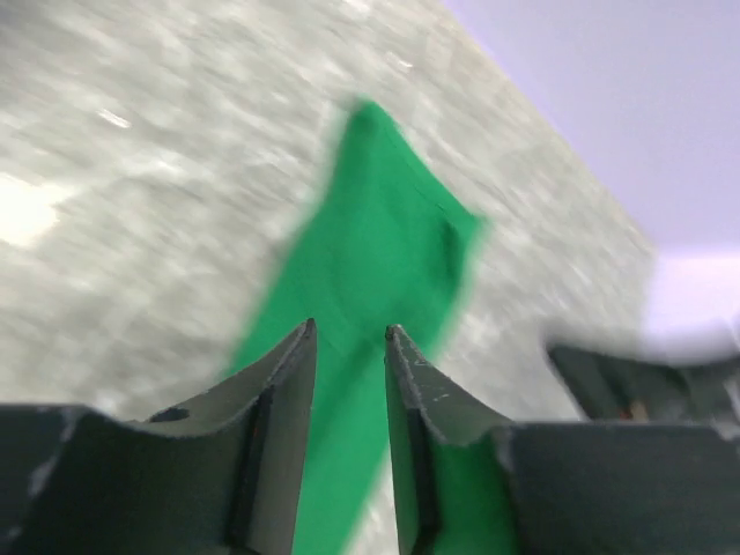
end effector lateral offset to the green cloth seen at (378, 259) = right 0.5 inches
camera-to-green cloth seen at (378, 259) distance = 15.9 inches
